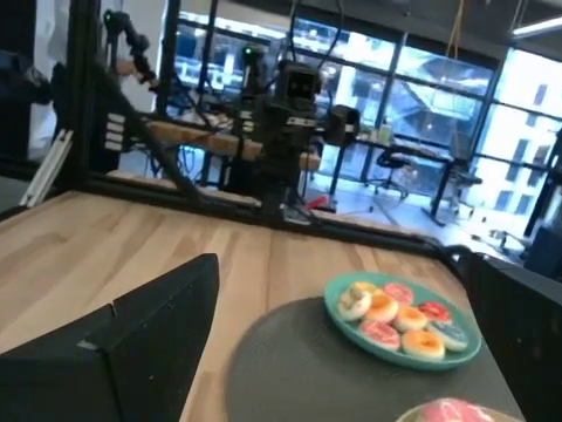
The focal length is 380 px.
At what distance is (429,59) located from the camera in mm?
4193

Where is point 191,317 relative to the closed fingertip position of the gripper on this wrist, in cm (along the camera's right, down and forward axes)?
(-4.1, 0.6, -1.9)

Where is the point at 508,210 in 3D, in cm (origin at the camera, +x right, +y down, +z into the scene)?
(279.2, -0.7, 443.3)

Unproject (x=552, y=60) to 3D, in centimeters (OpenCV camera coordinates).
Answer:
(312.6, -173.9, 409.8)

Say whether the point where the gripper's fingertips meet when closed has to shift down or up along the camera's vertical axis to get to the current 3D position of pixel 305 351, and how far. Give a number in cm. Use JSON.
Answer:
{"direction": "down", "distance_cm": 12.8}

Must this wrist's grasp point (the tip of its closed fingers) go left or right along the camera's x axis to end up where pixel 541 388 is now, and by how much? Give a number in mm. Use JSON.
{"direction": "right", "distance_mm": 36}

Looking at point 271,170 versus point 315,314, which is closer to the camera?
point 315,314

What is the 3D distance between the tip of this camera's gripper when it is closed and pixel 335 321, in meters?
0.342

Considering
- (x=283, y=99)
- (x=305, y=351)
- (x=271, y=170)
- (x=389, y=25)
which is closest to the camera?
(x=305, y=351)

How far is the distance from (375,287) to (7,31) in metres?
2.985

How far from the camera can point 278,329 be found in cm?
42.7

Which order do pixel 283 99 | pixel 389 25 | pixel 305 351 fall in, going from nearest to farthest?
1. pixel 305 351
2. pixel 283 99
3. pixel 389 25

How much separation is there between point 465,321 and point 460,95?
14.659 feet

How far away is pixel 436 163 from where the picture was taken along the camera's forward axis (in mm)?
4361

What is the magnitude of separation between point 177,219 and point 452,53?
4459 millimetres

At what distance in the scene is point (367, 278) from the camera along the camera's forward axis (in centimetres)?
55.1

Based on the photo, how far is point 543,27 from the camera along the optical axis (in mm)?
3898

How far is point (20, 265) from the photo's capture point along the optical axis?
46.0 cm

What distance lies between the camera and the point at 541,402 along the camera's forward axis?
77mm

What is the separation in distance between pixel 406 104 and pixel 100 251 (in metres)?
4.355

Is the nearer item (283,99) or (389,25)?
(283,99)

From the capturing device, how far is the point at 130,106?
0.710 meters

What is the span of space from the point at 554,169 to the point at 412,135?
1520 mm

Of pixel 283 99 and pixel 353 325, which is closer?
pixel 353 325

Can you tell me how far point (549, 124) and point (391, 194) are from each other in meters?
2.054

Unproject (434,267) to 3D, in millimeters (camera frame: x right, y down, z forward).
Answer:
(296, 109, 710)

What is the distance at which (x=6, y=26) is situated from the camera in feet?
8.264
